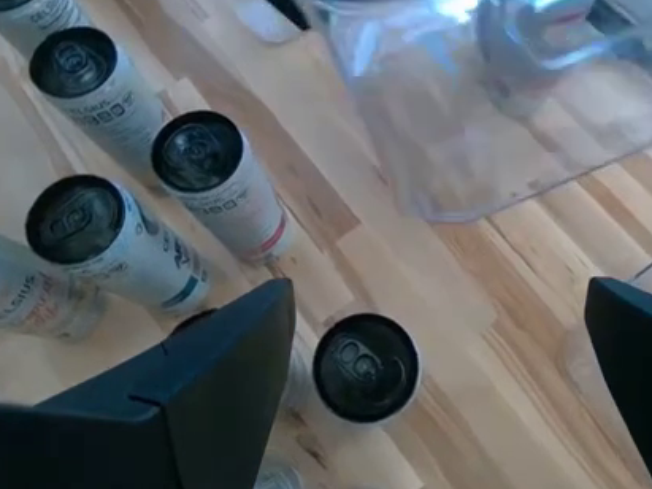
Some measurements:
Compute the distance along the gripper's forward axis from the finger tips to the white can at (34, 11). 27.5 cm forward.
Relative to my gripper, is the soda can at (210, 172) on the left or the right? Left for the soda can at (210, 172).
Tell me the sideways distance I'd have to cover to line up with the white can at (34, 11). Estimate: 25.9 cm to the left.
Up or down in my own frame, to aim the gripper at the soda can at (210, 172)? You'd move down.
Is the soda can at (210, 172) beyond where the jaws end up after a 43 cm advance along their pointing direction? Nope.
